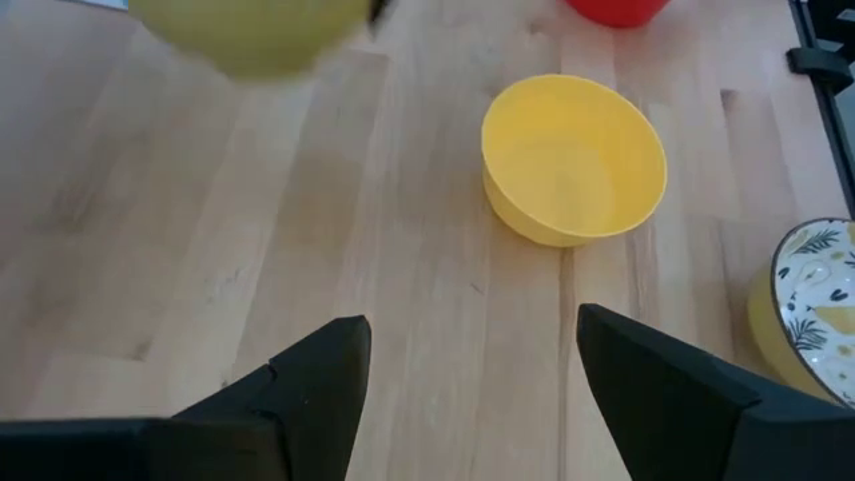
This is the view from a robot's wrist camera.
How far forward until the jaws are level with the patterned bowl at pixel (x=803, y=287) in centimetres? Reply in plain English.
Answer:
Around 16.1 centimeters to go.
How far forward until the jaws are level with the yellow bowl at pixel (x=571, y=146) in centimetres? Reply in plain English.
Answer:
Around 22.2 centimeters to go.
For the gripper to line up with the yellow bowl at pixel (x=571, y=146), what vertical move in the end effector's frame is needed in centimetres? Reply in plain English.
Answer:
Jog 1.6 centimeters up.
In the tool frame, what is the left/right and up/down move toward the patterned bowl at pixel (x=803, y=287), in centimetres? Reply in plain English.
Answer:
Shift 23.6 centimeters right and 6.8 centimeters down.
